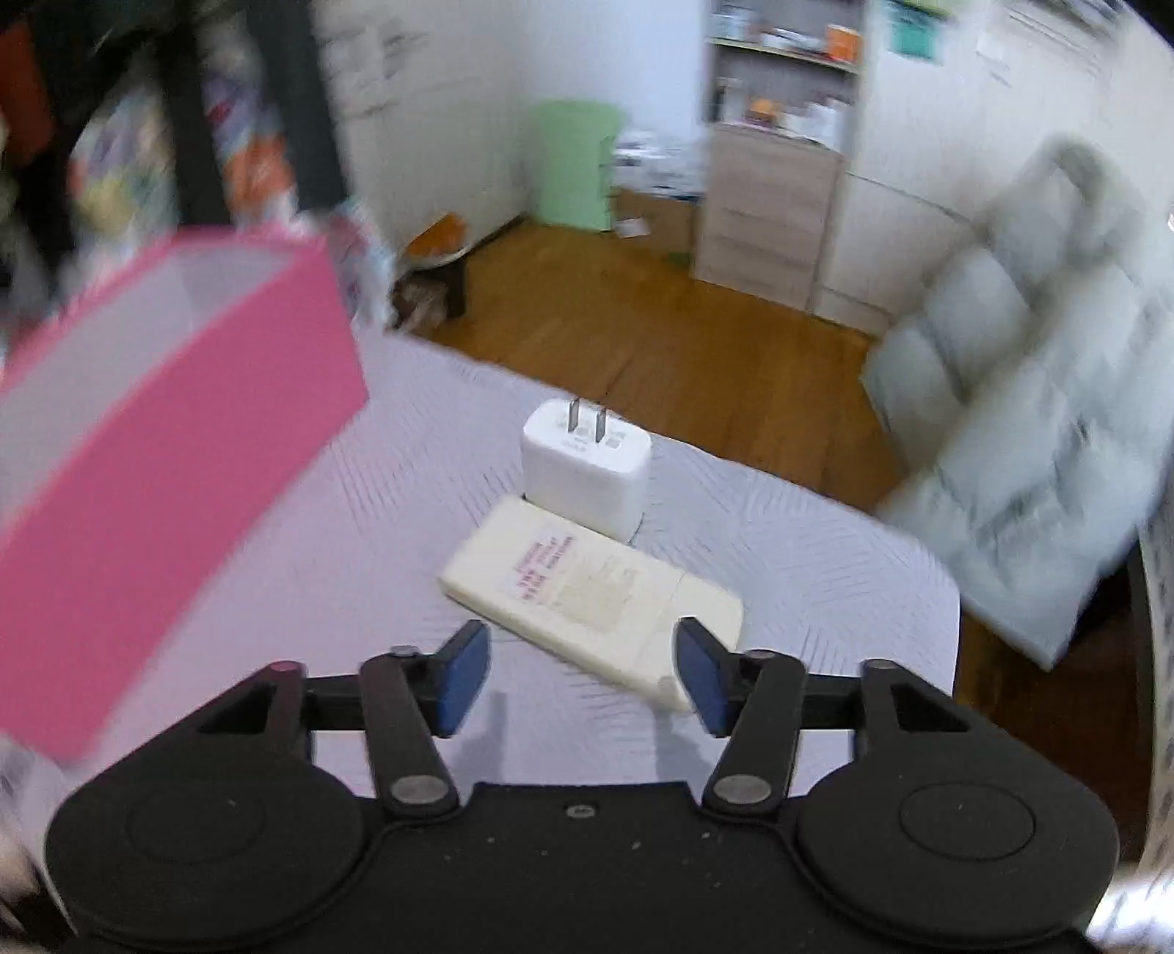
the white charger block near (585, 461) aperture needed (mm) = 56
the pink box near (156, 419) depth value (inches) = 7.1
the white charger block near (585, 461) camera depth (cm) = 22.0
